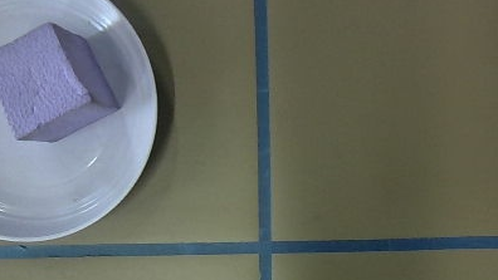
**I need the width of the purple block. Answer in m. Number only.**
0.072

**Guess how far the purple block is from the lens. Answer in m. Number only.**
0.380

